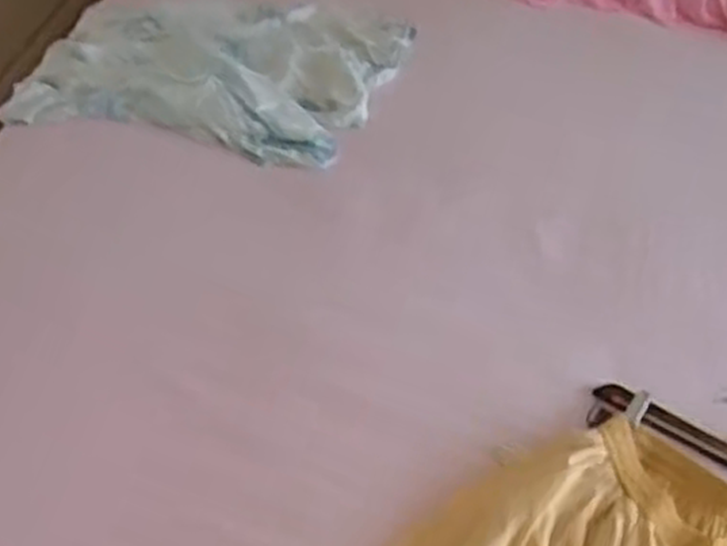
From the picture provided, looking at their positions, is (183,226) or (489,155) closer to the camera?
(183,226)

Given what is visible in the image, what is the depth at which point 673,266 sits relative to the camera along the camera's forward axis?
1.184m

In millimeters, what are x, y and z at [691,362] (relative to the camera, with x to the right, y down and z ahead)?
(382, 104, 1111)

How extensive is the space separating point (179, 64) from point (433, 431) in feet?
2.402

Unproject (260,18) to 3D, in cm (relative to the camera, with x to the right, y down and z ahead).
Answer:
(-16.4, -40.7, 156.3)

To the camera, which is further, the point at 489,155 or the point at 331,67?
the point at 489,155

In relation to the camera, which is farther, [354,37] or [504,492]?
[354,37]

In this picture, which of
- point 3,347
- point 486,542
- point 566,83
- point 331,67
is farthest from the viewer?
point 566,83

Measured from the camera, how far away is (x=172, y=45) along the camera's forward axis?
58.02 inches

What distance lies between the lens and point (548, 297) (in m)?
1.156

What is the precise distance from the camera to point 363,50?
1.457 metres

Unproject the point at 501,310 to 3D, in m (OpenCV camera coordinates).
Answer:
(0.165, 0.045, 1.144)

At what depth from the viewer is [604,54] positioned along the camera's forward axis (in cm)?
162.1

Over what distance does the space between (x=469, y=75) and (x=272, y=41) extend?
14.36 inches

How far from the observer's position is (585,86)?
1638 millimetres

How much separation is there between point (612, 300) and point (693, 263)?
0.122m

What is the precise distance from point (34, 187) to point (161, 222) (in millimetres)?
201

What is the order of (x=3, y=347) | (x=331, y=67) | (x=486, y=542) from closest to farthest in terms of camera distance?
(x=486, y=542)
(x=3, y=347)
(x=331, y=67)

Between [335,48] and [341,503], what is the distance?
756mm

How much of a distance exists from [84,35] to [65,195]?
15.27 inches

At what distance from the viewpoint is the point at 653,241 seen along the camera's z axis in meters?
1.200

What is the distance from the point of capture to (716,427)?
1.056m

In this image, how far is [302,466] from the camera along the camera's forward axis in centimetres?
100.0
